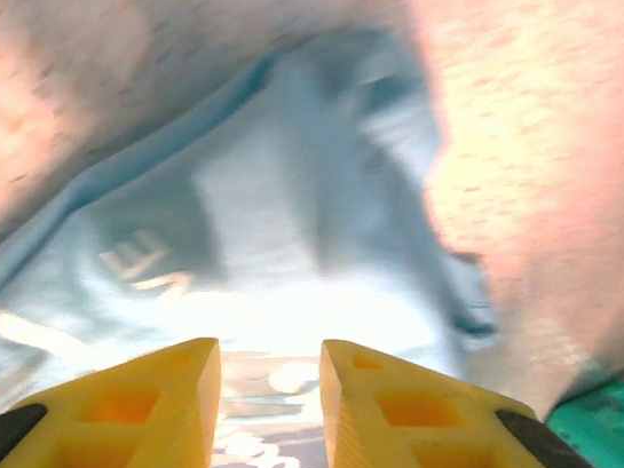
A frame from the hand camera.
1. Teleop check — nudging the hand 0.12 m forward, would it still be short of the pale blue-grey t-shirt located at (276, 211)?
No.
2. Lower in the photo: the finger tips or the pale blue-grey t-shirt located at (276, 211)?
The finger tips.
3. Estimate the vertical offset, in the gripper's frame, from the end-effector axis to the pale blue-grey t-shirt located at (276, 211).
Up: 0.006 m.
